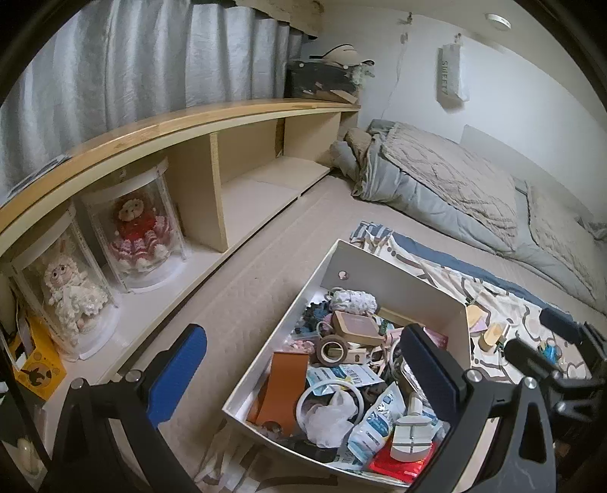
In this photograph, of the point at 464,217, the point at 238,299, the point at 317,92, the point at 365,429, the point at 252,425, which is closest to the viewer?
the point at 365,429

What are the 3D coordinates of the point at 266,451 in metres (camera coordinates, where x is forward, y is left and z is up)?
(0.216, 0.044, -0.239)

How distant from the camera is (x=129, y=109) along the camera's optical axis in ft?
1.192

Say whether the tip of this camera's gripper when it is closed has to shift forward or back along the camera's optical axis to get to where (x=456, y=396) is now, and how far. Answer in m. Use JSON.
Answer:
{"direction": "back", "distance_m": 0.075}

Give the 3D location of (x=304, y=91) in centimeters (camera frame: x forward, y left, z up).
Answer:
(90.1, -1.2, 80.0)

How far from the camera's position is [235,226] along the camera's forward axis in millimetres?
551

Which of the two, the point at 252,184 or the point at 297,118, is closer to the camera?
the point at 252,184

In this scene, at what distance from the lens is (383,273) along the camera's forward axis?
0.378 metres

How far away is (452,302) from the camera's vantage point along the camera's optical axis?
33.8 cm

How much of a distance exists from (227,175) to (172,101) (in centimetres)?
33.1

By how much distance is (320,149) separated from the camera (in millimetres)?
939

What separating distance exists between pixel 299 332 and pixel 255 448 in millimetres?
188

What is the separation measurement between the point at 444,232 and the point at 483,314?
0.393 m

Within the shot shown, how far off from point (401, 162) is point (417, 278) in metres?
0.566

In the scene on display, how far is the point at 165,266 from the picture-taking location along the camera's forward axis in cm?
40.0

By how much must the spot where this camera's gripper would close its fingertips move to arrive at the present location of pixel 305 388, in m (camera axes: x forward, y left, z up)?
(0.120, -0.006, -0.121)

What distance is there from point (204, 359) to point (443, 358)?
1.156 ft

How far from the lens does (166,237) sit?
1.269 ft

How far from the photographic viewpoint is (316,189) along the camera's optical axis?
82.6cm

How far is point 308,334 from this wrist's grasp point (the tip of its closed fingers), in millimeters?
217

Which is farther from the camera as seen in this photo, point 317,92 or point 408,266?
point 317,92

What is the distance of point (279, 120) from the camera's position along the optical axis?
0.889 meters

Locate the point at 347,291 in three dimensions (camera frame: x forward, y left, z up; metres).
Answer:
(0.380, -0.077, -0.053)

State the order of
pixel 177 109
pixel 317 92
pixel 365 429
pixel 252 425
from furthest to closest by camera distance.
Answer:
pixel 317 92 > pixel 177 109 > pixel 252 425 > pixel 365 429

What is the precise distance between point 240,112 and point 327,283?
1.159 ft

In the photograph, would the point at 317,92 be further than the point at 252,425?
Yes

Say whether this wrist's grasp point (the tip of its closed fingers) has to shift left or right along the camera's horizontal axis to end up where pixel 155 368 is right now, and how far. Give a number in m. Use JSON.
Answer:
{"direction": "left", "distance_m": 0.055}
